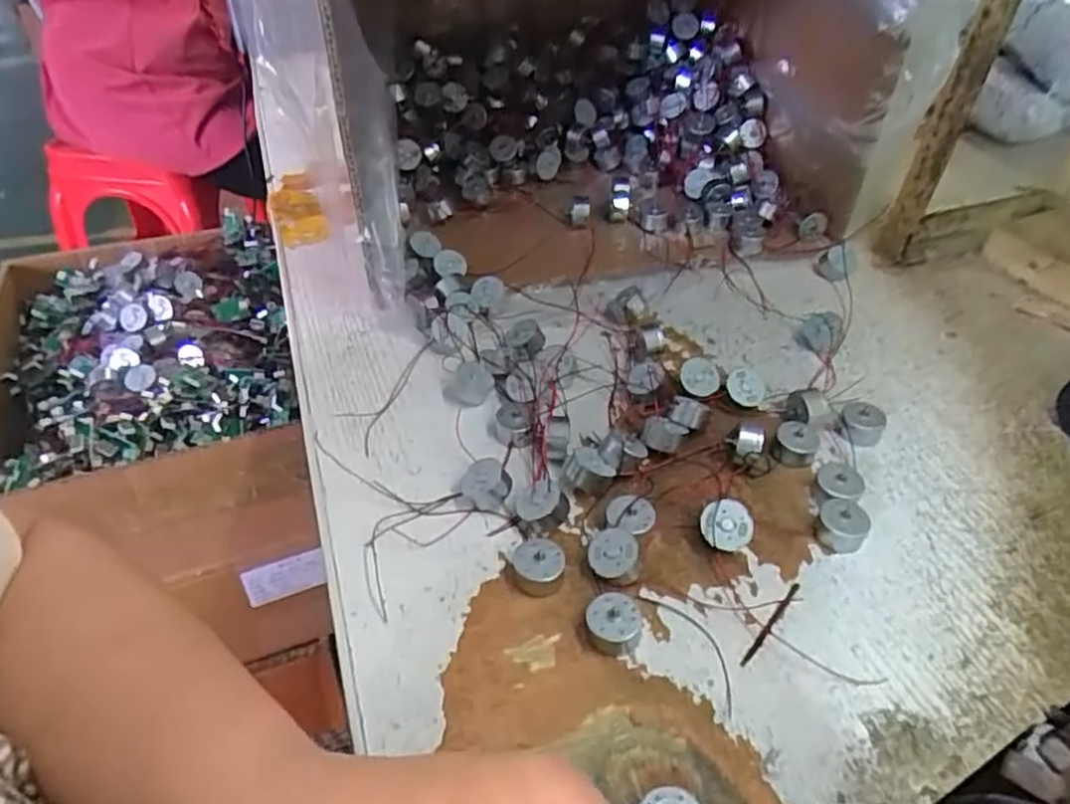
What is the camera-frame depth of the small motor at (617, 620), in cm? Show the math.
Opposite edges: (613, 592), (613, 655)
True size parallel to the image plane ≈ 2.8 cm
Size in the image = 655 - 592 = 63 px
Focal length ≈ 680 px
Depth = focal length × true size / size in the image = 680 × 2.8 / 63 = 30.2 cm
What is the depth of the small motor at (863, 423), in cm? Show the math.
Opposite edges: (839, 419), (887, 419)
True size parallel to the image plane ≈ 2.7 cm
Size in the image = 887 - 839 = 48 px
Depth = focal length × true size / size in the image = 680 × 2.7 / 48 = 38.3 cm
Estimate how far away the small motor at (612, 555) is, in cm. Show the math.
Opposite edges: (612, 527), (612, 582)
True size parallel to the image plane ≈ 2.6 cm
Size in the image = 582 - 527 = 55 px
Depth = focal length × true size / size in the image = 680 × 2.6 / 55 = 32.1 cm
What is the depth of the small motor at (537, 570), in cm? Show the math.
Opposite edges: (537, 537), (537, 596)
True size parallel to the image plane ≈ 2.7 cm
Size in the image = 596 - 537 = 59 px
Depth = focal length × true size / size in the image = 680 × 2.7 / 59 = 31.1 cm
